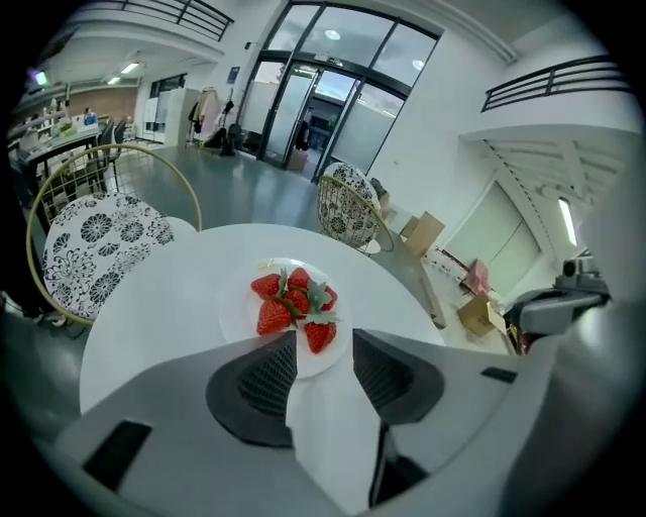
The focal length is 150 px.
The camera sees the spot at <392, 134> at a depth of 2.2 m.
The estimated depth of the spot at <219, 164> from the camera is 2.3 m.
In this image, the depth of the spot at <367, 145> is roughly 2.7 m.
In the real scene, the spot at <392, 134> and the spot at <386, 243> are separated by 2.0 m, point to point.
